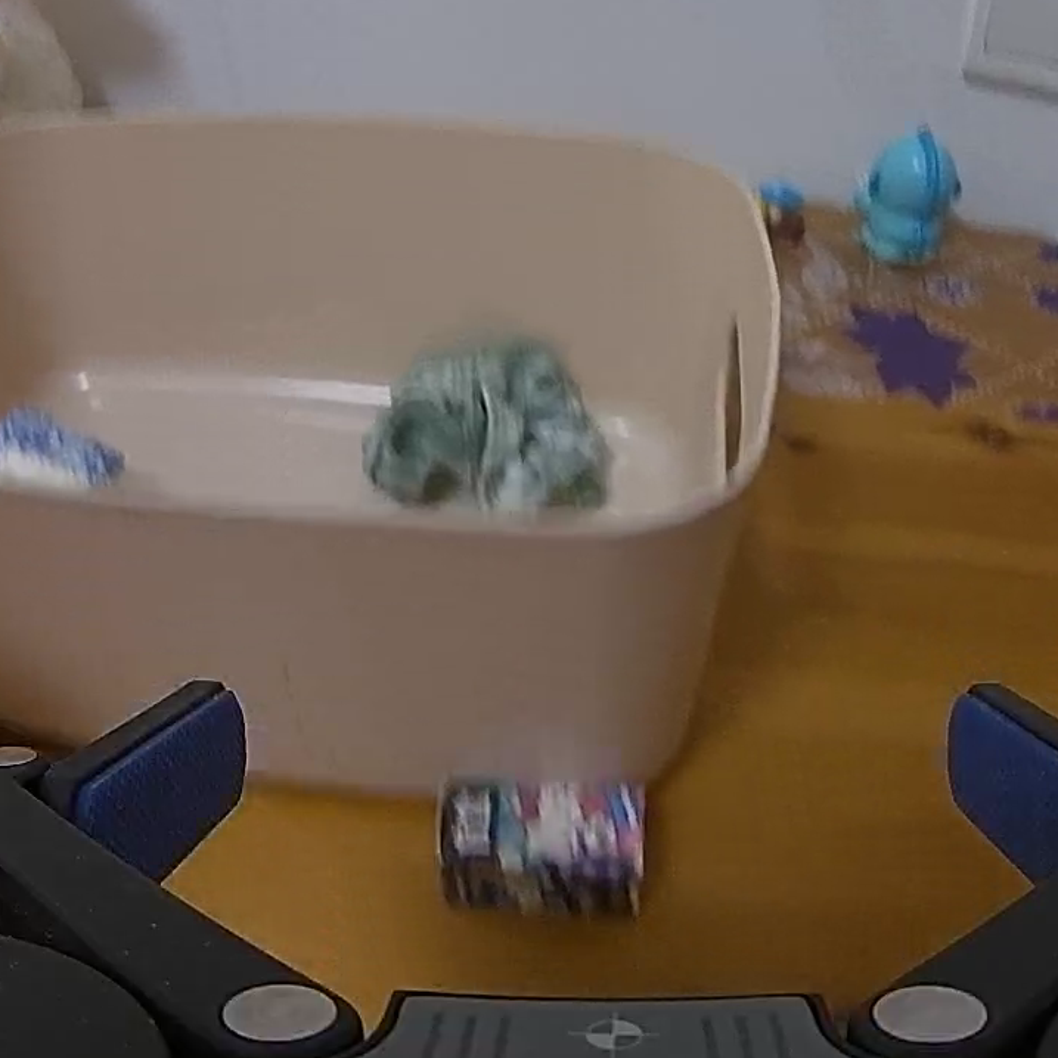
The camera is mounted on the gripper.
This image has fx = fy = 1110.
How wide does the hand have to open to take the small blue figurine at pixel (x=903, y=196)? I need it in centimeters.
5
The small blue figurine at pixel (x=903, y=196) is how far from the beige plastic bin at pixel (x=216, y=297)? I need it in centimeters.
34
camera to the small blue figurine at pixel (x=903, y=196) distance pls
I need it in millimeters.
550
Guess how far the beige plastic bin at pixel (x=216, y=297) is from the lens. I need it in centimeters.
41
